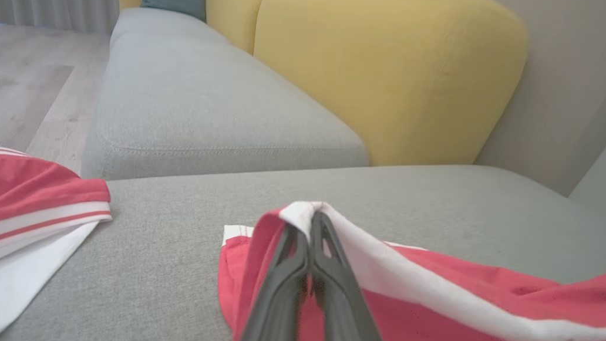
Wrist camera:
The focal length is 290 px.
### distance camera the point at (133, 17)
163.1 centimetres

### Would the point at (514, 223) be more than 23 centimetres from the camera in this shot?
yes

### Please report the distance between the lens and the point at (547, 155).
66.4 centimetres

